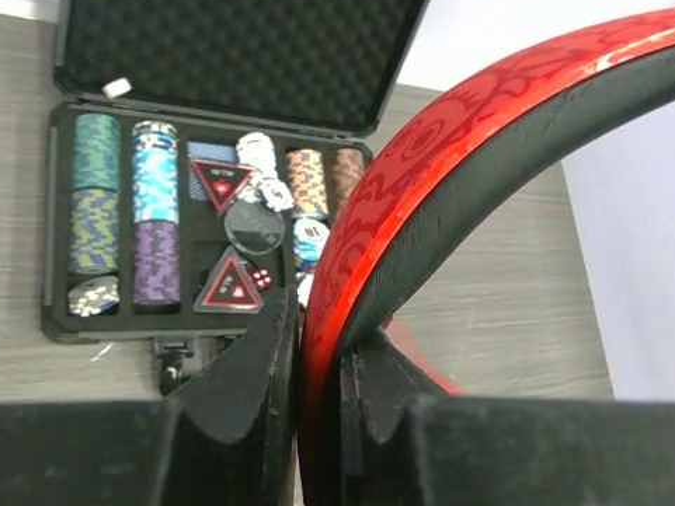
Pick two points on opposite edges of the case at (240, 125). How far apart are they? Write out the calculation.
Actual size ≈ 31.0 cm
Endpoints: (58, 105), (359, 138)
Size in pixels = √((359 - 58)² + (138 - 105)²) = 303 px
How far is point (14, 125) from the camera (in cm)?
55.8
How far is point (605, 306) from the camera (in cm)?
88.3
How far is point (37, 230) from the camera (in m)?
0.542
